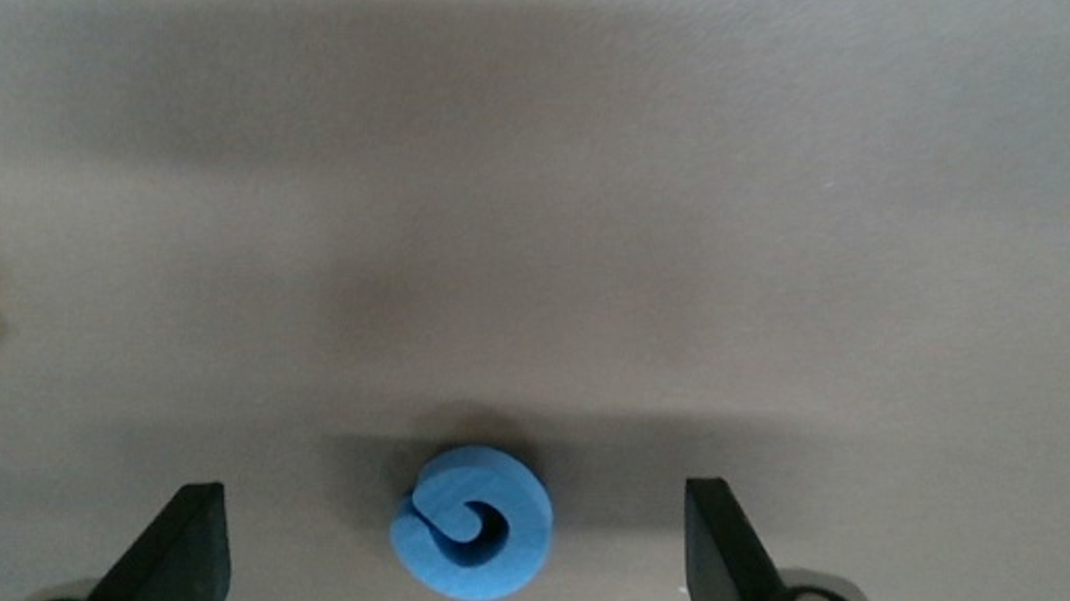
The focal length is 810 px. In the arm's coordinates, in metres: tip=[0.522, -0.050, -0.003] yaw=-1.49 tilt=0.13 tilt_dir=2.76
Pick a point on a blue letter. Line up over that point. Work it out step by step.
Blue letter: pixel (473, 525)
Spot straight below the gripper: (455, 498)
Error right in the picture ≈ 0.005 m
Error up in the picture ≈ -0.004 m
Picture right, in the arm's axes = (cos(yaw), sin(yaw)) = (cos(-1.49), sin(-1.49)) = (0.081, -0.997)
Picture up, in the arm's axes = (-sin(yaw), cos(yaw)) = (0.997, 0.081)
Move = error right * picture right + error up * picture up = 0.005 * (0.081, -0.997) + (-0.004) * (0.997, 0.081) = (-0.004, -0.005) m
Target = tip + move = (0.522, -0.050) + (-0.004, -0.005) = (0.518, -0.055) m
Length of the move = sqrt((-0.004)^2 + (-0.005)^2) = 0.006 m
Lined up to begin with (within 0.02 m)? 0.006 < 0.02, so yes
